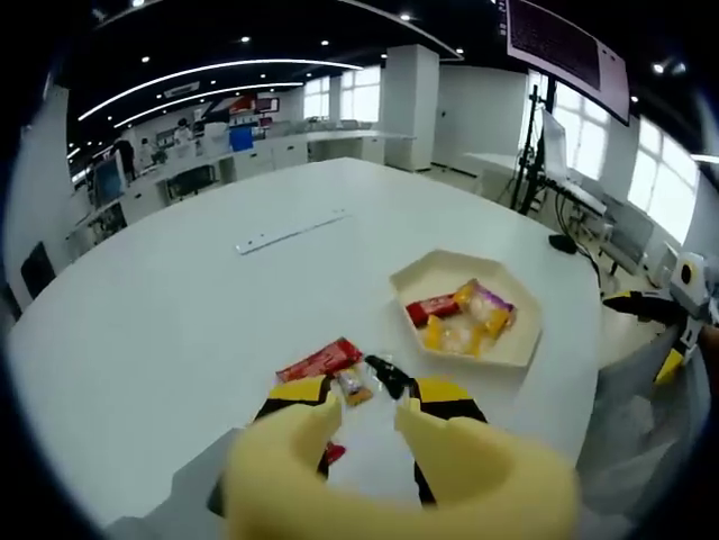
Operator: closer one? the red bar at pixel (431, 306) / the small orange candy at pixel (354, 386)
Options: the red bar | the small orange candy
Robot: the small orange candy
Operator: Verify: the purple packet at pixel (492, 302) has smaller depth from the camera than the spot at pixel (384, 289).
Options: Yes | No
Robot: Yes
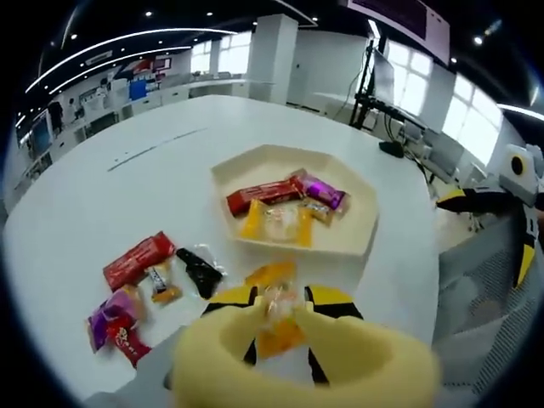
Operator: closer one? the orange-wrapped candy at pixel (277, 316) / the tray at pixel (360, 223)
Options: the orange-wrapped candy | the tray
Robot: the orange-wrapped candy
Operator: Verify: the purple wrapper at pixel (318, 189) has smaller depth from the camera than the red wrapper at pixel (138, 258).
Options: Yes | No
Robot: No
